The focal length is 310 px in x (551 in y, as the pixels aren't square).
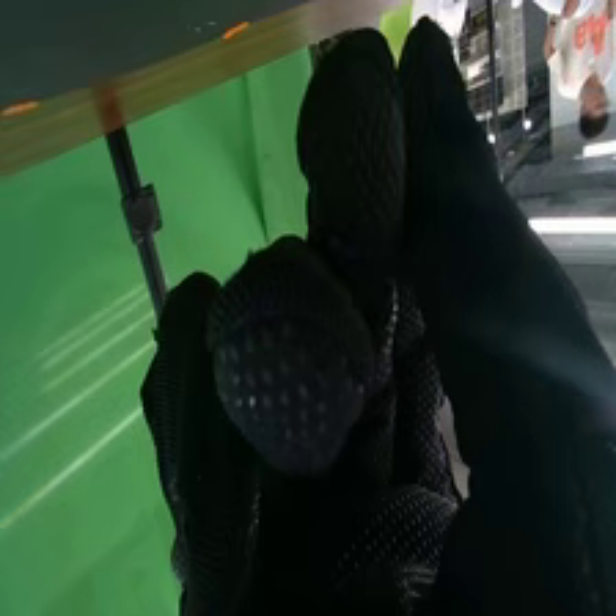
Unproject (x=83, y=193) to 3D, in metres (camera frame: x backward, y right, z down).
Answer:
(-0.947, -0.699, -0.194)

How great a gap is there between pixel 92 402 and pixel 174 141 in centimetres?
55.9

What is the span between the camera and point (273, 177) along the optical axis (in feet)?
4.183

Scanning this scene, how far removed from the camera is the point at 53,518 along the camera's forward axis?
0.976m

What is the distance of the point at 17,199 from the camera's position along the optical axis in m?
0.869

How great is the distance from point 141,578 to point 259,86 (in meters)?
1.137

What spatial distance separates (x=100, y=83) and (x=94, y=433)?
102.6cm

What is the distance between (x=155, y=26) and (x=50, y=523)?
3.841ft

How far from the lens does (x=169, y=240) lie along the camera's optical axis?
3.589 feet

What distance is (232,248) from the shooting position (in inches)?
48.21

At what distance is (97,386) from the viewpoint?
1.010m

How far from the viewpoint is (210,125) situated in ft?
3.741

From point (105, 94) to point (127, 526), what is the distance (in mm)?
1115

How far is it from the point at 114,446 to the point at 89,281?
0.323 metres

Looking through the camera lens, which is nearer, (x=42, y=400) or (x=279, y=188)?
(x=42, y=400)

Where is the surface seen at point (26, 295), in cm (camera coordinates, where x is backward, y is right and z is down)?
(-89.8, -83.0, -1.7)

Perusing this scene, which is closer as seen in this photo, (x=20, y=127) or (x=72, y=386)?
(x=20, y=127)

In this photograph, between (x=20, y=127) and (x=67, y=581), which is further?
(x=67, y=581)

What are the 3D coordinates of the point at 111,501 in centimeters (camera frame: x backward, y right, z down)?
(-105.8, -68.6, 37.9)

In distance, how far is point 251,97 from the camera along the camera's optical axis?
3.988 ft

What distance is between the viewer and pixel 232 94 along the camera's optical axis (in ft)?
3.860
